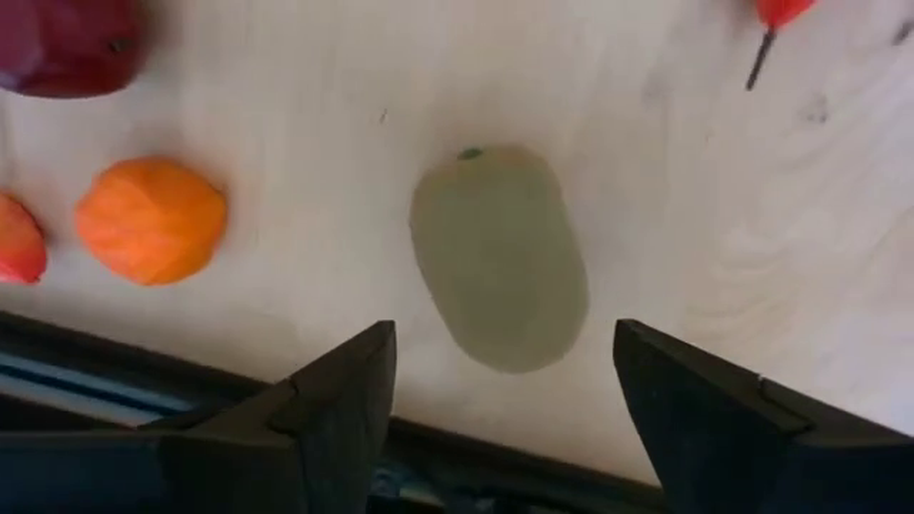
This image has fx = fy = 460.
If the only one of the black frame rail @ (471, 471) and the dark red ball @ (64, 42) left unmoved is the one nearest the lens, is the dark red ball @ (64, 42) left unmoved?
yes
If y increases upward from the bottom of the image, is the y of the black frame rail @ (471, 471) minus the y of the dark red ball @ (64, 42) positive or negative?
negative
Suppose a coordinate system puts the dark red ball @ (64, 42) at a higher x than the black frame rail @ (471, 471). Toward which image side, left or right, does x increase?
left
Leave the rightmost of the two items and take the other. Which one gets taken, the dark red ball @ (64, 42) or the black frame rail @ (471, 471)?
the dark red ball
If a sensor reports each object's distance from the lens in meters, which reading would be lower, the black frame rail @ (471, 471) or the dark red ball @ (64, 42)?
the dark red ball
